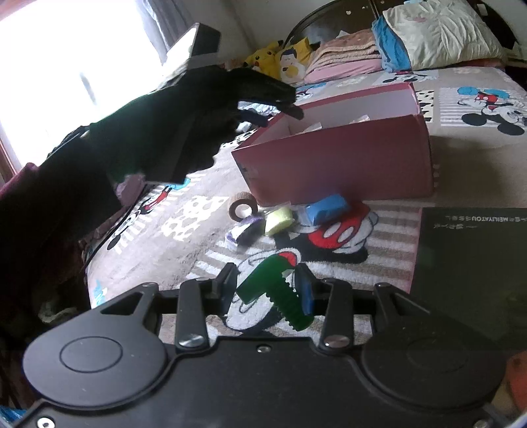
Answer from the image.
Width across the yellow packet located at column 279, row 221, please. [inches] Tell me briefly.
Around 1.6 inches, I'd say.
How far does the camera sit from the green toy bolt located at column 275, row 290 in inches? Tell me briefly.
Approximately 4.7 inches.
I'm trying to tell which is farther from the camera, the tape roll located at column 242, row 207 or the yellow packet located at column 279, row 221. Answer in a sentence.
The tape roll is more distant.
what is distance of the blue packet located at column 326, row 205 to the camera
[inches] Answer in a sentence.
The camera is 11.9 inches from the blue packet located at column 326, row 205.
